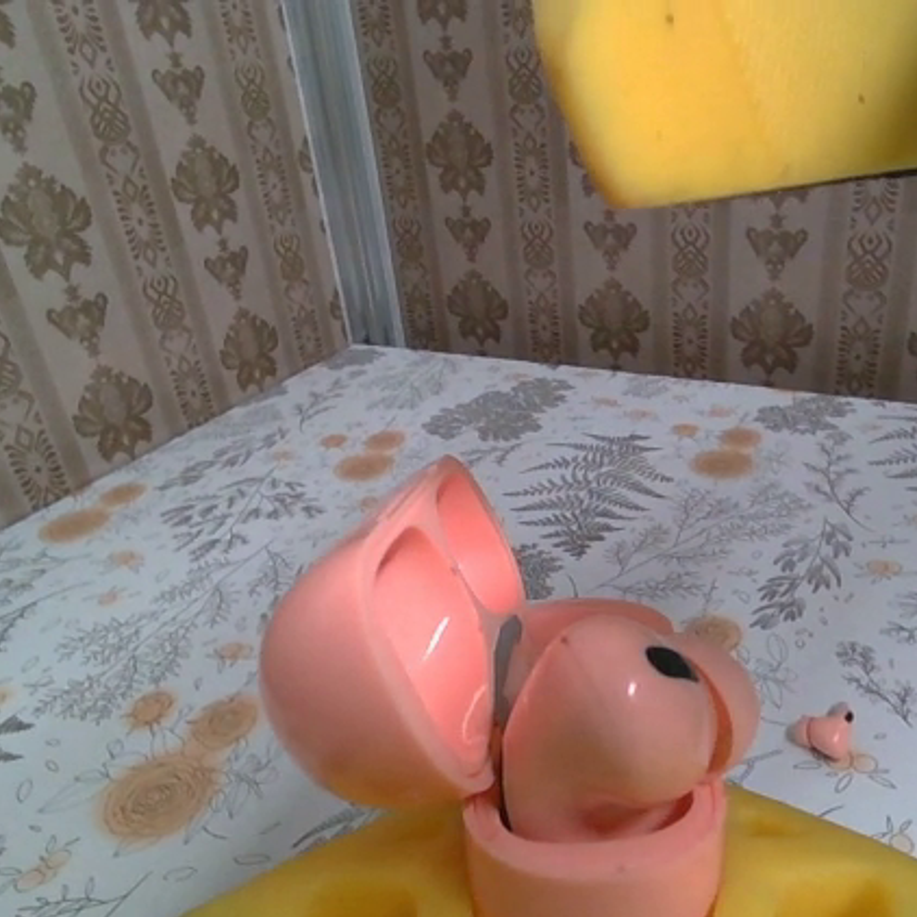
Not the pixel distance, the real one: how far is the lid near column 379, row 650 from the earbud near column 629, row 715? Round it. 2 cm
Find the depth of the lid near column 379, row 650. Round it. 6 cm
Work out how far the earbud near column 629, row 715 is from the camera's viewpoint. Round it. 6 cm
